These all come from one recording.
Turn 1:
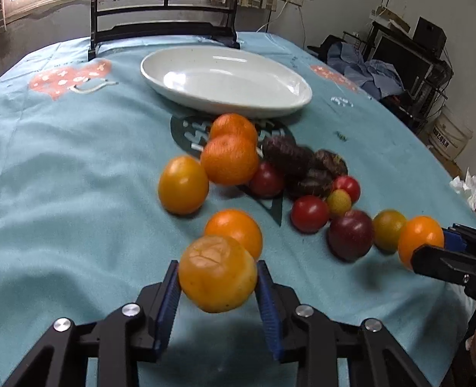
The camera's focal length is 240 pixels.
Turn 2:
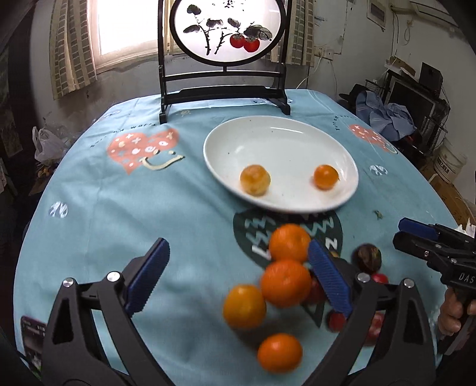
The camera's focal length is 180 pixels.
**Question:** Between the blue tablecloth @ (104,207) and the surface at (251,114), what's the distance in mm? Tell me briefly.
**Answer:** Best guess: 400 mm.

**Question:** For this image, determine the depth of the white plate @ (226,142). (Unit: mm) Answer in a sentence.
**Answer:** It's 317 mm away.

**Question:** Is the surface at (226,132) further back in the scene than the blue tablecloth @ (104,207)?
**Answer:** Yep.

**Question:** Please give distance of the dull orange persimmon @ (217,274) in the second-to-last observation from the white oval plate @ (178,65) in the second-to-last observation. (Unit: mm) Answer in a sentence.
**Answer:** My estimate is 370 mm.

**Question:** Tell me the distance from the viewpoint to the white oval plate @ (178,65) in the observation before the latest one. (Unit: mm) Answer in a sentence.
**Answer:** It's roughly 349 mm from the lens.

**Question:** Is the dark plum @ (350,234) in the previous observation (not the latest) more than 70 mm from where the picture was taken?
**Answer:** Yep.

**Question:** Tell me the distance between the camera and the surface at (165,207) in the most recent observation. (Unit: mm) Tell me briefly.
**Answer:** Approximately 223 mm.

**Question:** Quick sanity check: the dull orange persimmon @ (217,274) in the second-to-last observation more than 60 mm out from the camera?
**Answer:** Yep.

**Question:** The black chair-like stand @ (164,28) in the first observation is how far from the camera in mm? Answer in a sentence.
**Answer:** It's roughly 450 mm from the lens.

